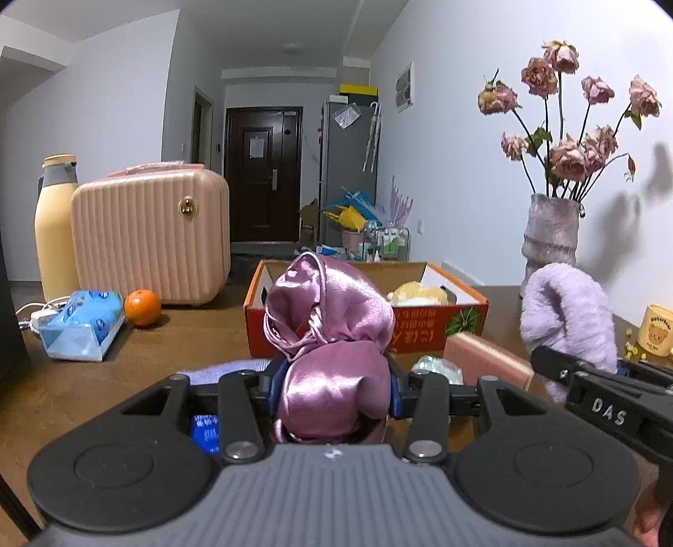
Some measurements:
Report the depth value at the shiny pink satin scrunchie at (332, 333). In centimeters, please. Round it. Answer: Close to 13 cm.
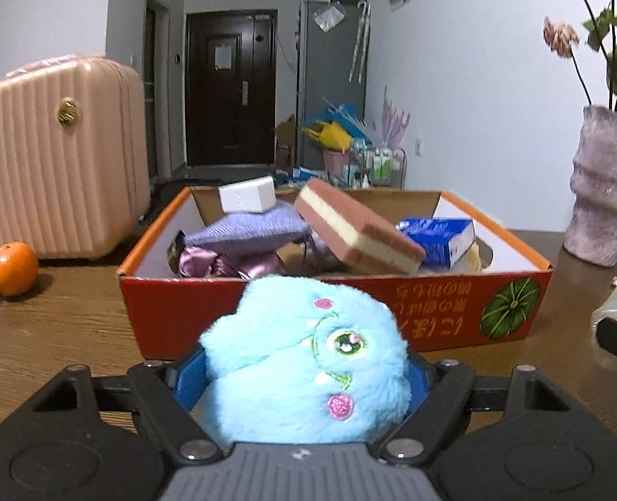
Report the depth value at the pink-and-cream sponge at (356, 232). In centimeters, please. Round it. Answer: Close to 23 cm.
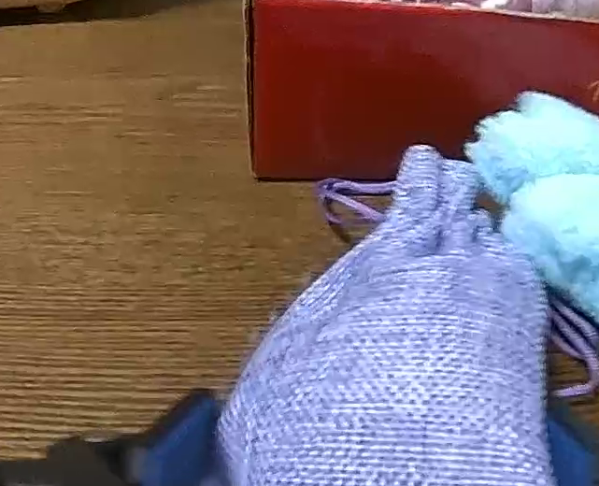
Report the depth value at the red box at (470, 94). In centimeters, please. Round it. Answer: Close to 23 cm.
